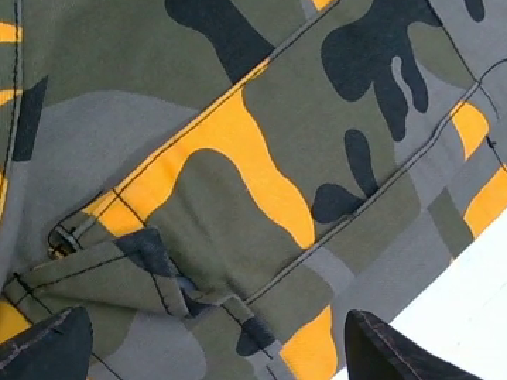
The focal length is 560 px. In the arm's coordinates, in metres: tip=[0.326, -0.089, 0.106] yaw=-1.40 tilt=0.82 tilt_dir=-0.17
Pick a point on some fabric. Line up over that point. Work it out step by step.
Fabric: at (219, 134)
Going straight down, the gripper lands at: (172, 291)
Error right in the image ≈ 0.026 m
Error up in the image ≈ 0.058 m
Image right, in the arm's axes = (cos(yaw), sin(yaw)) = (cos(-1.40), sin(-1.40)) = (0.170, -0.985)
Image up, in the arm's axes = (-sin(yaw), cos(yaw)) = (0.985, 0.170)
Move = error right × image right + error up × image up = 0.026 × (0.170, -0.985) + 0.058 × (0.985, 0.170) = (0.062, -0.016) m
Goal = tip + move = (0.326, -0.089) + (0.062, -0.016) = (0.388, -0.105) m
Length of the move = √(0.062² + (-0.016)²) = 0.064 m
Already lined up (within 0.02 m)? 0.064 ≥ 0.02, so no
